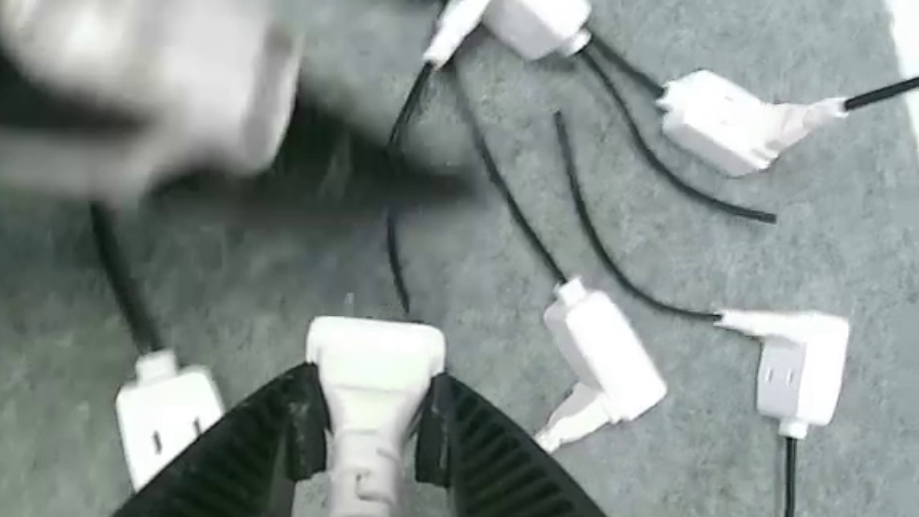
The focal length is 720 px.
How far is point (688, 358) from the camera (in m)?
0.31
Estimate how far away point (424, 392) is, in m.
0.13
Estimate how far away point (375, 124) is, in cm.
26.5
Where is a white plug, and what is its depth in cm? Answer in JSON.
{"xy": [802, 342], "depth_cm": 31.5}
